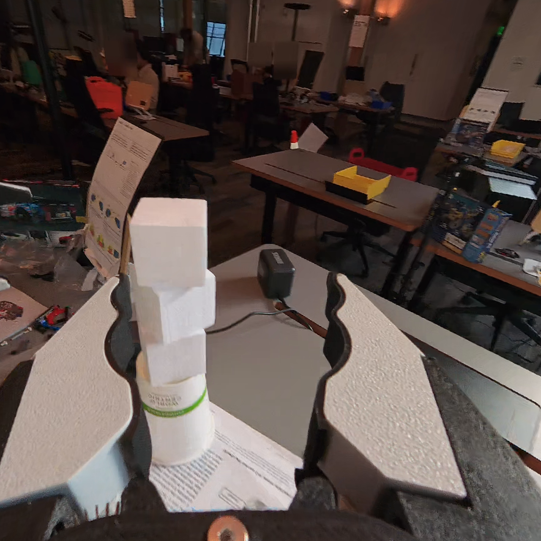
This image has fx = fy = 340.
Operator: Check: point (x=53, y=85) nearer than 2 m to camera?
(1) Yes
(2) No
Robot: 1
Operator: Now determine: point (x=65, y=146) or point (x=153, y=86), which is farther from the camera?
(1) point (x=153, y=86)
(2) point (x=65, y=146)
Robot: 1
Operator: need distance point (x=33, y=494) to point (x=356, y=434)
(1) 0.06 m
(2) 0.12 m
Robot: 1
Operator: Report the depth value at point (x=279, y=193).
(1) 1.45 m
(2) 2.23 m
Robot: 2
